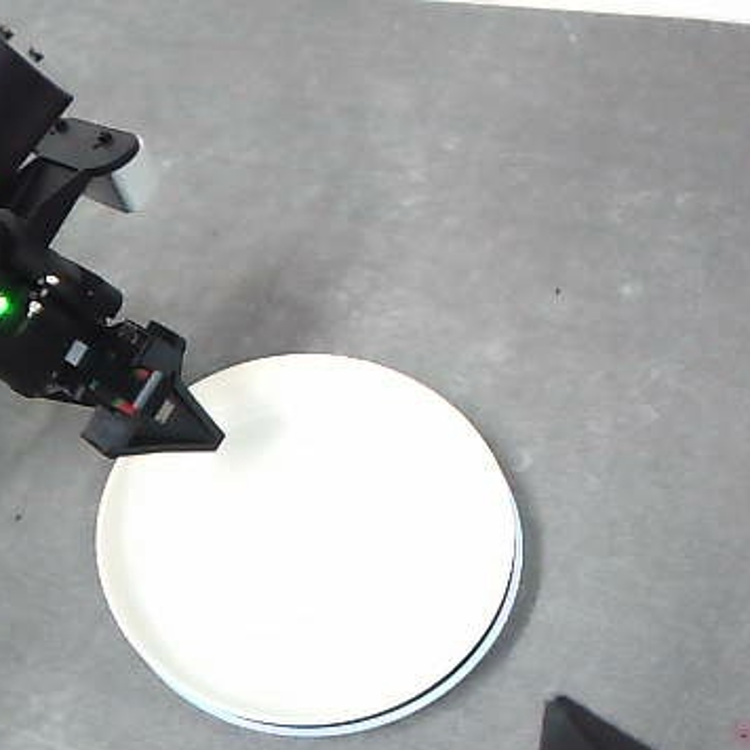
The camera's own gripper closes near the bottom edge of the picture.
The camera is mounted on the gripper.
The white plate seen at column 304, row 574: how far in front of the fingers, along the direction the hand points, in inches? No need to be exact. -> 13 in
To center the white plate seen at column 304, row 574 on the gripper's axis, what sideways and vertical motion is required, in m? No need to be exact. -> 0.02 m to the right and 0.13 m down
